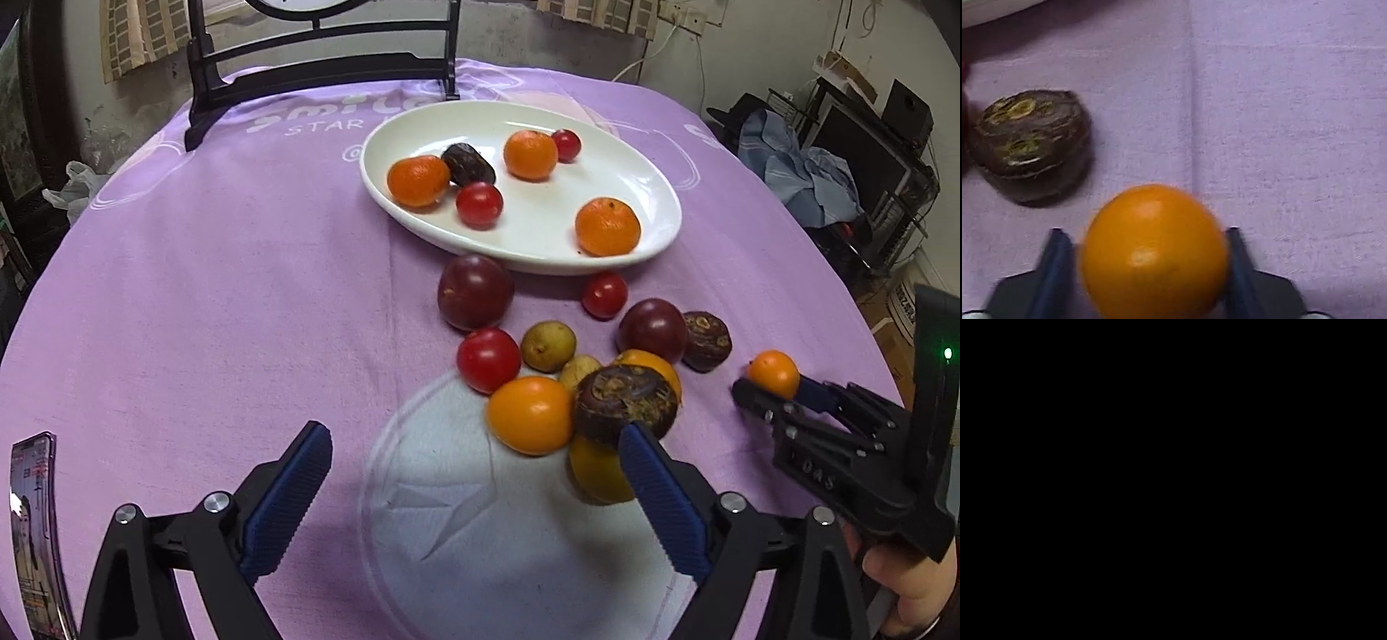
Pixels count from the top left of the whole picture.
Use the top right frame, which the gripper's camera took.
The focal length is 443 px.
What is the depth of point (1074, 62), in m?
0.18
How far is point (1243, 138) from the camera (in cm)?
14.9
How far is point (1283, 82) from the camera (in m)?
0.16
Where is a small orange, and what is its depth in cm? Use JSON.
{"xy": [1156, 259], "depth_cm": 9.4}
